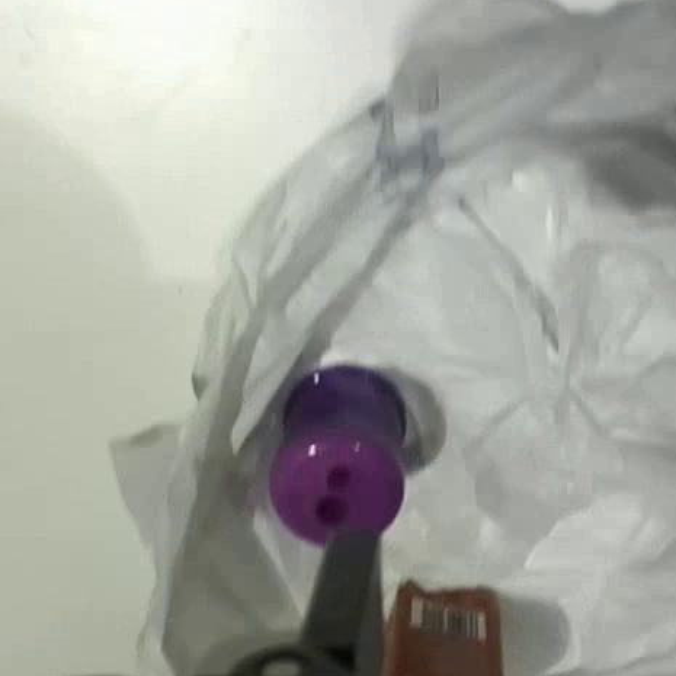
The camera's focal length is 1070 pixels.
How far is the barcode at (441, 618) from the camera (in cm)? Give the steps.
True span: about 3.1 cm
Edge pixels: (410, 612), (488, 629)
Apparent span = sqrt((488 - 410)^2 + (629 - 612)^2) = 80 px
Distance = focal length * true span / apparent span = 1070 * 3.1 / 80 = 41.5 cm
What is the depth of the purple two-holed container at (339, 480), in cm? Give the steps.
True span: about 4.0 cm
Edge pixels: (277, 453), (400, 456)
Apparent span = sqrt((400 - 277)^2 + (456 - 453)^2) = 123 px
Distance = focal length * true span / apparent span = 1070 * 4.0 / 123 = 34.8 cm
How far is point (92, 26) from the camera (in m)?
0.347
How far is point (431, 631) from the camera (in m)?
0.401
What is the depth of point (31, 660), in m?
0.462
